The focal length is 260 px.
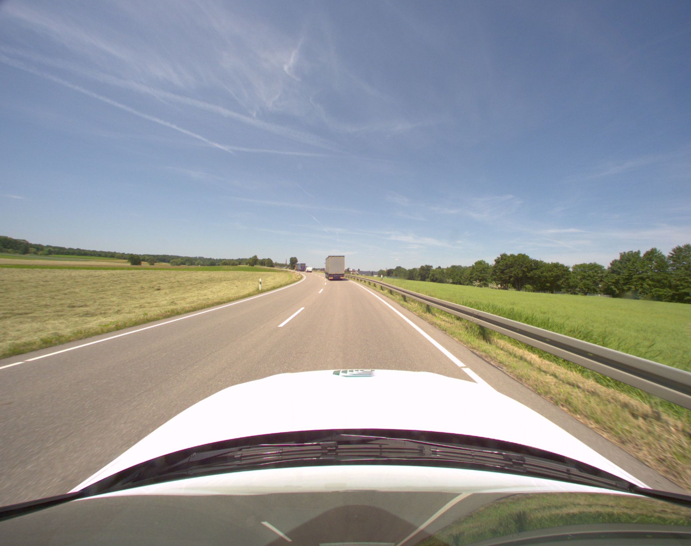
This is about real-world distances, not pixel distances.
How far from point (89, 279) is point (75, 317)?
32594mm

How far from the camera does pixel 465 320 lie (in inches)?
259

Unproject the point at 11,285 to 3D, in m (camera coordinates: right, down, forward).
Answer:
(-34.90, 1.41, 26.66)

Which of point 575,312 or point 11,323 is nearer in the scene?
point 11,323

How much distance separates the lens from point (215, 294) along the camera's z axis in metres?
27.0

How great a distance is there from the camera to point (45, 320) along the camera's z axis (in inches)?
518

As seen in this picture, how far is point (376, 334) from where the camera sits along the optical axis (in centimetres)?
630

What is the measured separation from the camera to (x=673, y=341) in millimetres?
10687

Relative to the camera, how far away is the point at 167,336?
21.0 feet

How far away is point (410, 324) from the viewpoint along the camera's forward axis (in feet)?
23.8

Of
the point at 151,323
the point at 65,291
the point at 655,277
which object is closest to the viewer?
the point at 151,323

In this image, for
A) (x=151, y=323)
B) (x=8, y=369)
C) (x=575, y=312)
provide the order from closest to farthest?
(x=8, y=369)
(x=151, y=323)
(x=575, y=312)

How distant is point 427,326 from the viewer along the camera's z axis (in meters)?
7.11

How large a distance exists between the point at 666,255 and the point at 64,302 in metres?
119

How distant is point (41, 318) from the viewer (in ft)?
45.2

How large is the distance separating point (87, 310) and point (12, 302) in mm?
7539

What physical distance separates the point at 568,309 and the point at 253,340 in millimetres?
23495

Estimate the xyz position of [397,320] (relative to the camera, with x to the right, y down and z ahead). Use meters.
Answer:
(1.46, 1.48, 8.01)

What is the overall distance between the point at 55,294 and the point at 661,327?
4174 centimetres

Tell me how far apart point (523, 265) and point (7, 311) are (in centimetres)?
9474

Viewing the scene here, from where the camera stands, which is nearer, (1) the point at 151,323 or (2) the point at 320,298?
(1) the point at 151,323

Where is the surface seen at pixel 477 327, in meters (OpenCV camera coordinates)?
(2.82, 1.23, 5.74)

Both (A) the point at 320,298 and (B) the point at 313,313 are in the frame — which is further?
(A) the point at 320,298
